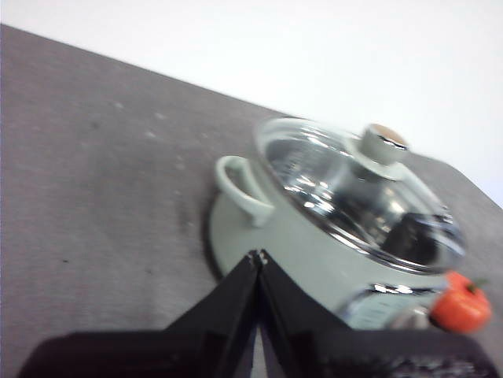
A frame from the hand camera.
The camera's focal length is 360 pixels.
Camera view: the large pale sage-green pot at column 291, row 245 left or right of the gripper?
Right.

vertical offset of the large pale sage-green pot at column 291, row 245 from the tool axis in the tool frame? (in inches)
2.9 inches down.

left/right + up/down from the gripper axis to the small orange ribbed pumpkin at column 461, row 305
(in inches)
10.0 inches right, 8.6 inches down.

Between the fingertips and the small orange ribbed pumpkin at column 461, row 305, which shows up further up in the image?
The fingertips.

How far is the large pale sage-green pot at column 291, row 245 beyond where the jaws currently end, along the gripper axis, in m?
0.143 metres.

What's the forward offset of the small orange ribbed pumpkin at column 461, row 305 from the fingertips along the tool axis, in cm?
25.2 centimetres.

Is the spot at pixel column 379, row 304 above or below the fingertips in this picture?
Below.

